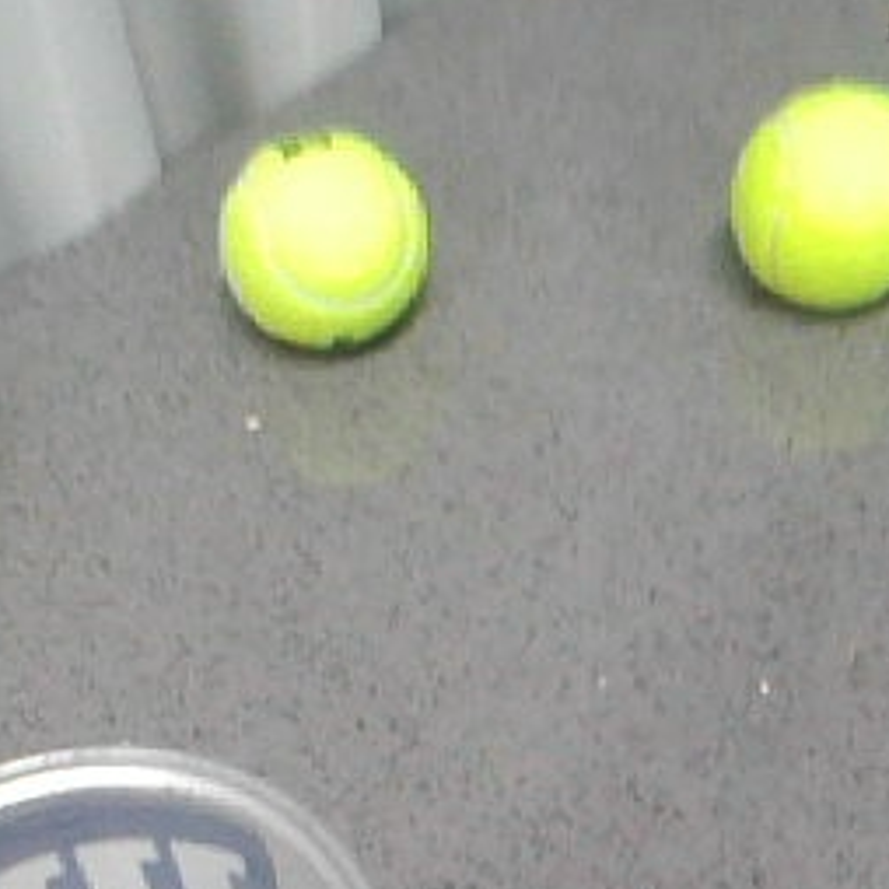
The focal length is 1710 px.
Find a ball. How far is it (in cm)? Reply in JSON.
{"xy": [841, 176], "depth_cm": 52.9}
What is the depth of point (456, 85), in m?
0.690
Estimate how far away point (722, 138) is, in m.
0.644
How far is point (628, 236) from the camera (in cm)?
61.2
